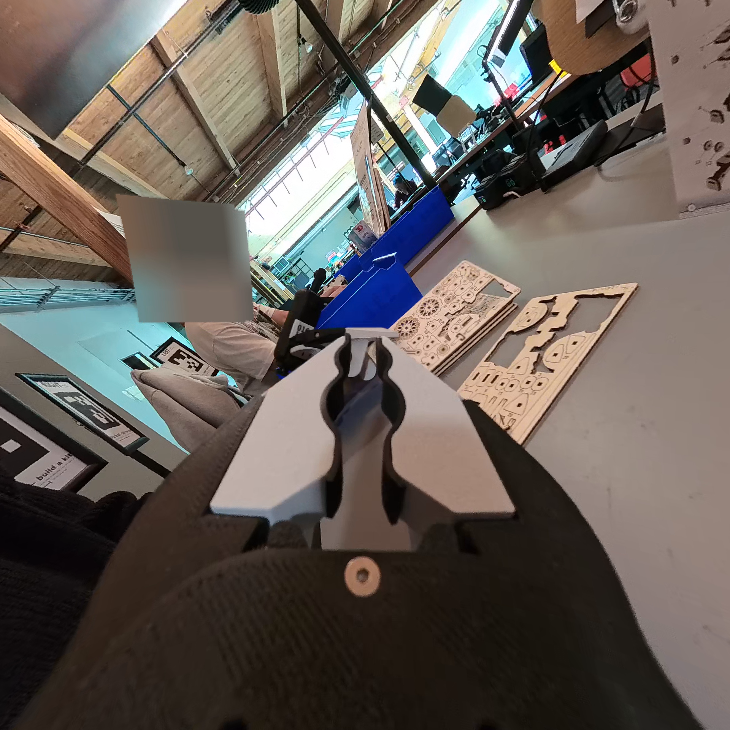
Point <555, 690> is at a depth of 0.039 m.
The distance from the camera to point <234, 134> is 4.891 m.
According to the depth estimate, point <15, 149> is 1.479 m from the camera.
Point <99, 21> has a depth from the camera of 1.635 m.
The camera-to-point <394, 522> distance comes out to 0.206 m.
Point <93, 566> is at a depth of 0.280 m.
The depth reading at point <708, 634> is 0.097 m.
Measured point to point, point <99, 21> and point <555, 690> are 2.852 m apart.
